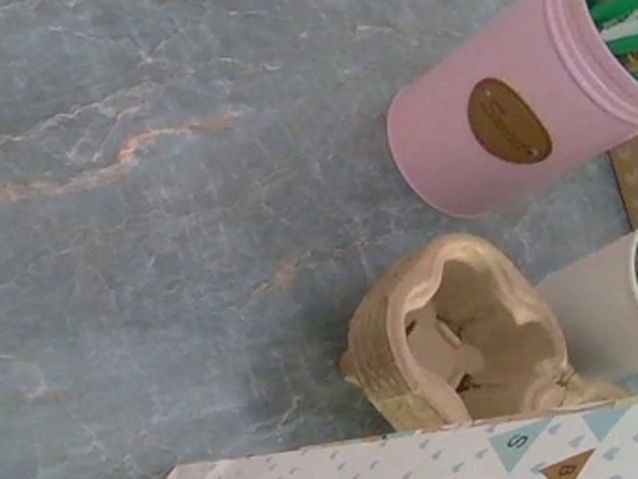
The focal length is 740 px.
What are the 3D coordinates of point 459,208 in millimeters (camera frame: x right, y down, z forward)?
(92, -20, 518)

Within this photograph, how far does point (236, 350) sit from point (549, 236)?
28.4cm

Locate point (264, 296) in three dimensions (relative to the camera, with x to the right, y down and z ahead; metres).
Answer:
(-0.031, 0.033, 0.419)

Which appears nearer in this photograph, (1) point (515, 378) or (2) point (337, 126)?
(1) point (515, 378)

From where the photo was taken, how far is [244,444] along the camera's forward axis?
38.0 centimetres

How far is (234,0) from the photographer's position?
19.19 inches

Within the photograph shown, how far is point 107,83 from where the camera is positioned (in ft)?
1.348

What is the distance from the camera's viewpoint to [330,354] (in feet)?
1.410

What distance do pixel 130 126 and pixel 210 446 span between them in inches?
7.18

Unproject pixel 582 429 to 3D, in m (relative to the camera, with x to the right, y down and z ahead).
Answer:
(0.056, 0.041, 0.167)

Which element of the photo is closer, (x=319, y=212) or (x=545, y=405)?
(x=545, y=405)

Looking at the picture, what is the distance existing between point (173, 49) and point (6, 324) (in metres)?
0.201

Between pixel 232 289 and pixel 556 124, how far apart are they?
200mm

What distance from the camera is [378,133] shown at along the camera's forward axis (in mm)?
515

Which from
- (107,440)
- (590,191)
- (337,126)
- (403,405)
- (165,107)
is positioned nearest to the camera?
(107,440)

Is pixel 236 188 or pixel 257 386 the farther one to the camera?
pixel 236 188

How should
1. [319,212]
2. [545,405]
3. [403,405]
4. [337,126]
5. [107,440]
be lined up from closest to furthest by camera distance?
1. [107,440]
2. [403,405]
3. [545,405]
4. [319,212]
5. [337,126]

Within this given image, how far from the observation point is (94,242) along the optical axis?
1.223 feet

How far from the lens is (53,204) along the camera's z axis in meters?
0.367

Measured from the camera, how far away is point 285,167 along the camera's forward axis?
461 millimetres

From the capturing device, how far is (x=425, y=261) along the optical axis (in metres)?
0.389

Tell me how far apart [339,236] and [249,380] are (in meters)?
0.116

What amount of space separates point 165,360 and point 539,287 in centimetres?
25.2
